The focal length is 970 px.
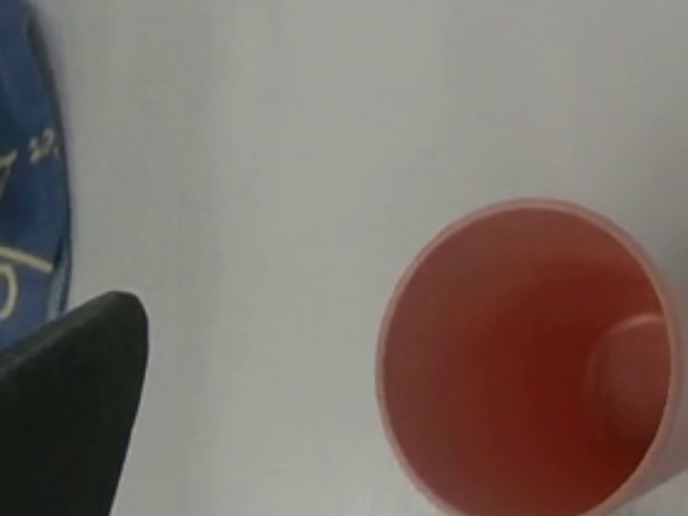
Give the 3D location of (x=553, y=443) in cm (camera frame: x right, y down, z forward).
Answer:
(7.1, 6.3, 32.8)

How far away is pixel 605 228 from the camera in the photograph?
0.244 m

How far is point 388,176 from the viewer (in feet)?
1.433

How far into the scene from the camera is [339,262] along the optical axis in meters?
0.444

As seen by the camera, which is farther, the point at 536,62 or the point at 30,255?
the point at 30,255

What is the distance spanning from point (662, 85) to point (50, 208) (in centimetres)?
34.4

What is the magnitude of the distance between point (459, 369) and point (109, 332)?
0.175 meters

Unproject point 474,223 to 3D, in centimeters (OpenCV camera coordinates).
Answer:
(3.6, -1.0, 26.4)

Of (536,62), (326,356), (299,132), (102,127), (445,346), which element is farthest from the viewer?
(102,127)

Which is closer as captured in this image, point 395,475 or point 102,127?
point 395,475

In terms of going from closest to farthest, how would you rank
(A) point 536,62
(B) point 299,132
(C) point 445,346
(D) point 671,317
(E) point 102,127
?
(D) point 671,317
(C) point 445,346
(A) point 536,62
(B) point 299,132
(E) point 102,127

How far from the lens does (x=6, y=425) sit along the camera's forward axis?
0.353ft

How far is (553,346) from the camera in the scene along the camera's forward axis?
339 mm

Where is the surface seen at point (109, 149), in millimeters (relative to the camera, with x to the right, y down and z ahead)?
(-127, -60, 543)

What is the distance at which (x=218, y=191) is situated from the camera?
1.619 ft

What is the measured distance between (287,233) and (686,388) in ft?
0.851

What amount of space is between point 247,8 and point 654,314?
0.896 feet

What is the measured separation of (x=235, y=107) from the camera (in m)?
0.498

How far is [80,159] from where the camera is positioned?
55.5cm

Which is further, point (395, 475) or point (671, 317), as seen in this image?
point (395, 475)

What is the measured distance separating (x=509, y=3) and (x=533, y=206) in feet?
0.632

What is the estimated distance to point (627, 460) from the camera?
34.6cm

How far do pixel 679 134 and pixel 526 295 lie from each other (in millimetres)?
108
